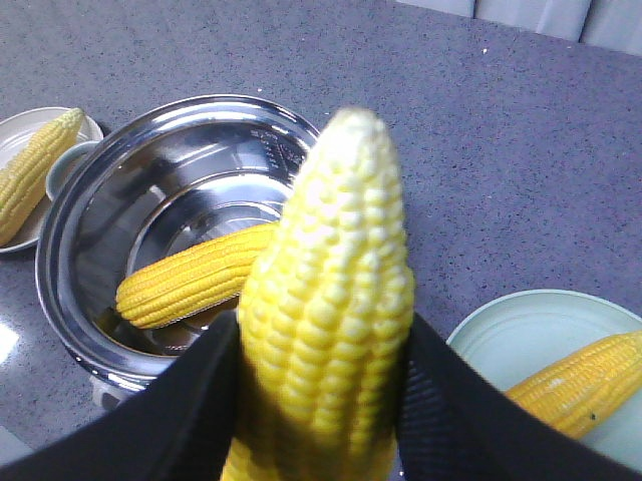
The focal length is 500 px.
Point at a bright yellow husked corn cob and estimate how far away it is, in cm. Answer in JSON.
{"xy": [326, 301], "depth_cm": 9.3}
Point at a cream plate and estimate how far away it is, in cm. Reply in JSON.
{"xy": [18, 127], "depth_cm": 60.8}
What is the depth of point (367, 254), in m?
0.093
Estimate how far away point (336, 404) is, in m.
0.098
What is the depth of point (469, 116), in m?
0.533
